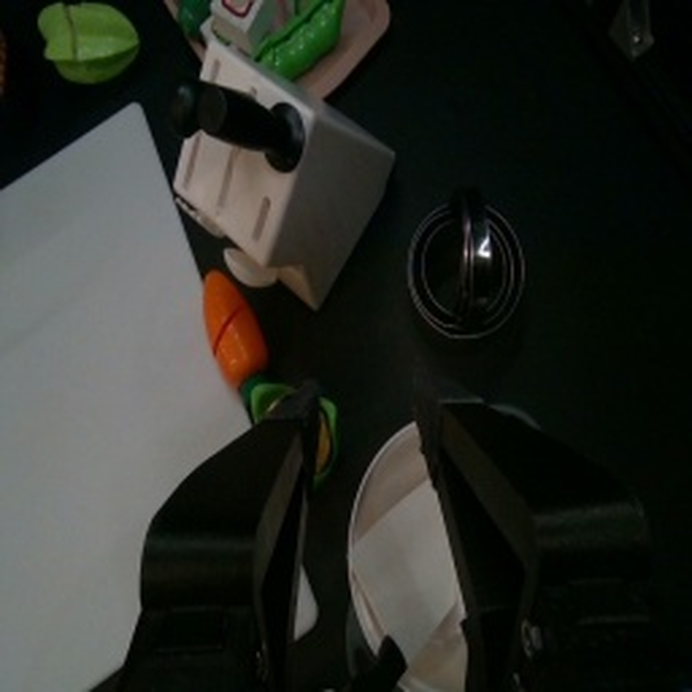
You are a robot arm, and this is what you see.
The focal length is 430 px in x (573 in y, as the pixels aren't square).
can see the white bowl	yes
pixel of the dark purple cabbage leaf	dark purple cabbage leaf not found
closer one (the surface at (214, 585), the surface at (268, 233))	the surface at (214, 585)
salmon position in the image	not in frame
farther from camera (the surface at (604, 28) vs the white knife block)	the surface at (604, 28)
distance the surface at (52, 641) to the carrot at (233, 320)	206 mm
